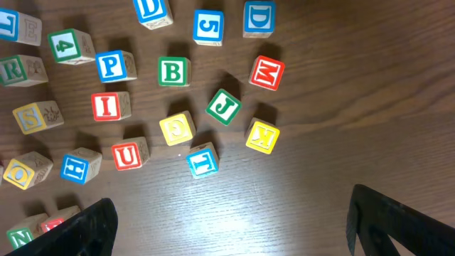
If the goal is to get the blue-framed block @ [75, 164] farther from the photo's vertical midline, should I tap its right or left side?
right
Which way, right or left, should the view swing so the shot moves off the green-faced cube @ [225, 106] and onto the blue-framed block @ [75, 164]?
left
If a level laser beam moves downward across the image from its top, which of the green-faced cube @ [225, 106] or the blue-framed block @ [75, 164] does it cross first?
the green-faced cube
